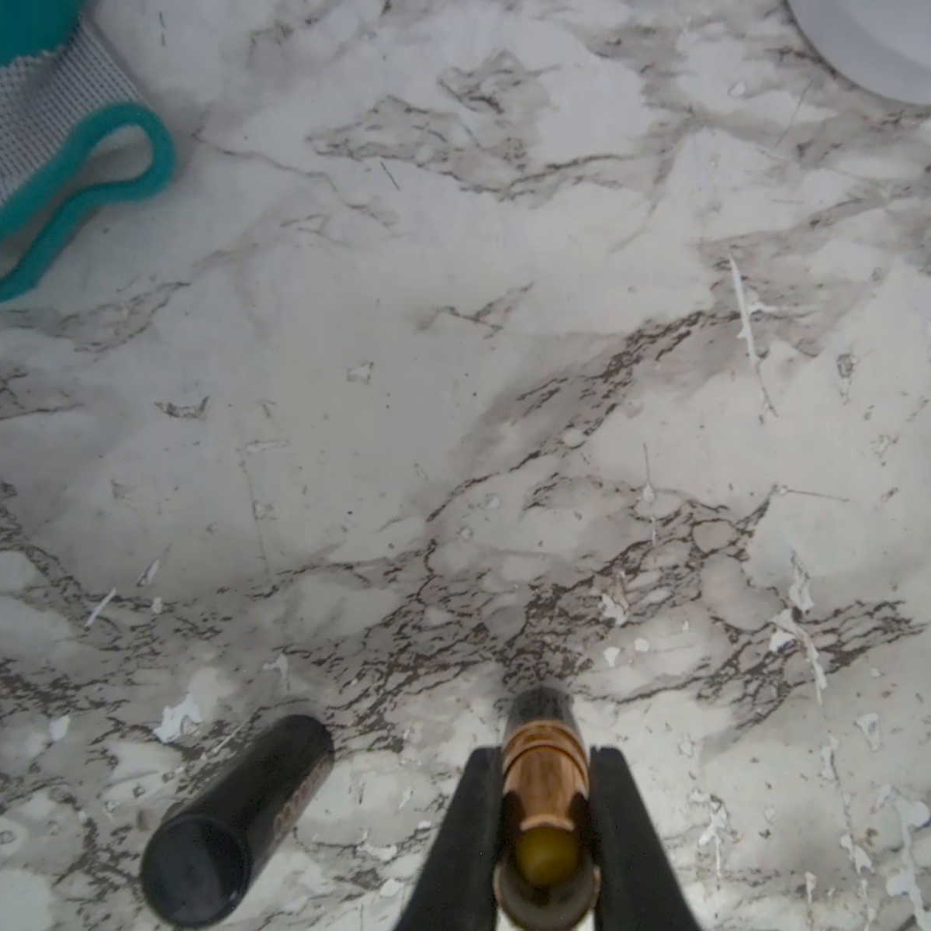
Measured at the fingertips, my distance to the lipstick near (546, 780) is 0.6 centimeters.
